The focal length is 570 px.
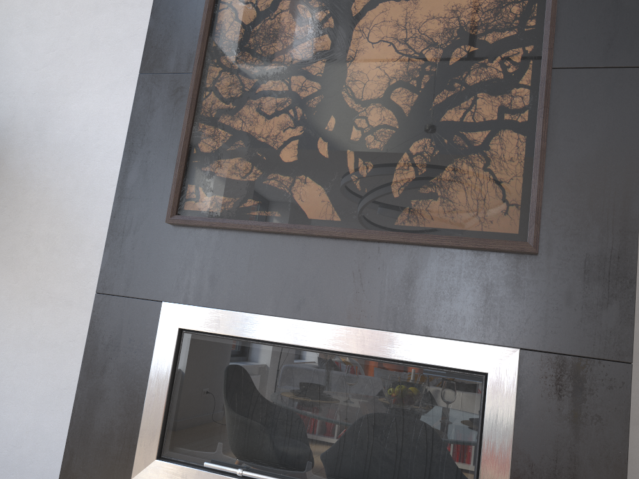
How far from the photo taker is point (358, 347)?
1.49 meters

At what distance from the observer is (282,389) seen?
154 cm

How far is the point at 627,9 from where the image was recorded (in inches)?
57.4

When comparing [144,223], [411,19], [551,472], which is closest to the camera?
[551,472]

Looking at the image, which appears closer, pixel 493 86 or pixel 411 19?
pixel 493 86

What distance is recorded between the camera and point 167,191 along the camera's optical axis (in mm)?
1763

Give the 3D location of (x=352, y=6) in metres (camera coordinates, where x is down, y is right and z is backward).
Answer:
(-0.69, 0.10, -1.68)

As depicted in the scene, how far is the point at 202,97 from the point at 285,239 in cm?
54

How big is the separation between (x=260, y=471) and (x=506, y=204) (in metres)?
0.96

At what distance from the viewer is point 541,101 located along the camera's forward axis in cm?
145

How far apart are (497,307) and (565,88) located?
0.60 m

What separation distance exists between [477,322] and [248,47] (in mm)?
1065

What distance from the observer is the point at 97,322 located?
1.75 meters

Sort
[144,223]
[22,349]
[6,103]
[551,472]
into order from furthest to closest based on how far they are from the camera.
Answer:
[6,103] > [22,349] > [144,223] > [551,472]

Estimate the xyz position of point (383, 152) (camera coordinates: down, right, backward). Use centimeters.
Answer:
(-24, 18, -156)

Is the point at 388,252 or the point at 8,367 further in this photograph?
the point at 8,367

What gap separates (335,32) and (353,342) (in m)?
0.90

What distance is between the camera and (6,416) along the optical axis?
2161mm

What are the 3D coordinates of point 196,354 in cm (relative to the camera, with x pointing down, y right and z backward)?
(33, -36, -164)

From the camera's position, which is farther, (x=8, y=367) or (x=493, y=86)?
(x=8, y=367)

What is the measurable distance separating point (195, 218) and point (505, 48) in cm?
99

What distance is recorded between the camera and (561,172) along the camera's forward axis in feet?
4.68

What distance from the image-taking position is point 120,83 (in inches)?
91.0
